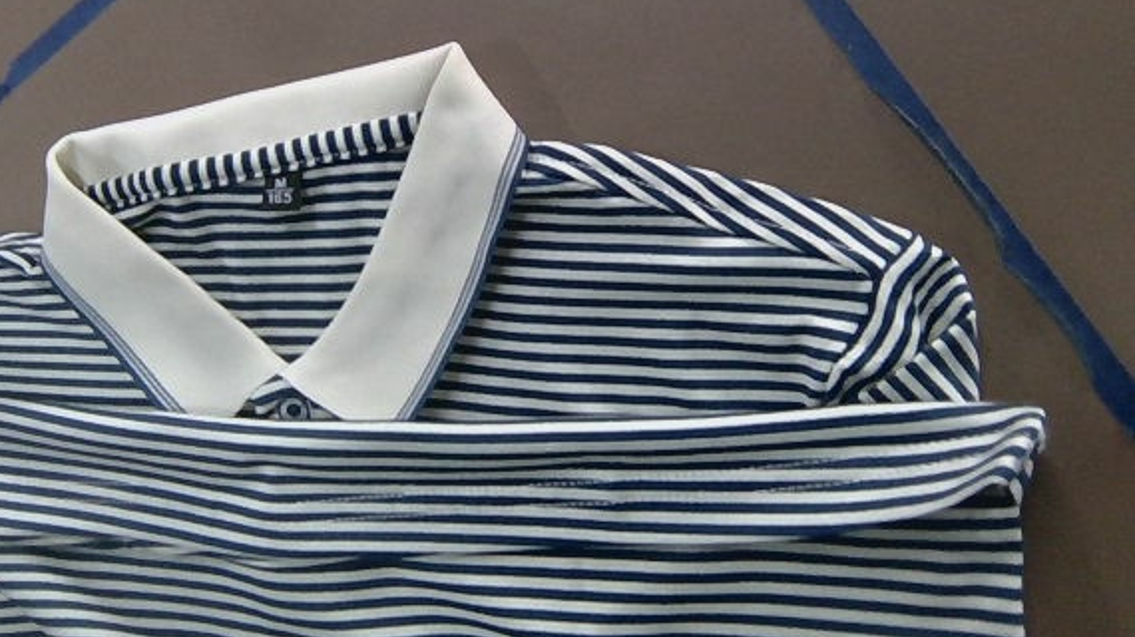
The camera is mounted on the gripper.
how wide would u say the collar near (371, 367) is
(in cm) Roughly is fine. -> Probably around 12 cm.
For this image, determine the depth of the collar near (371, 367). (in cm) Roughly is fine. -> Depth: 31 cm.
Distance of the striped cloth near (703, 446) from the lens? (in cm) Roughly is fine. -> Estimated at 27 cm.
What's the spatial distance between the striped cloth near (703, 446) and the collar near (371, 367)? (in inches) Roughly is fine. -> About 4 in, straight-line.
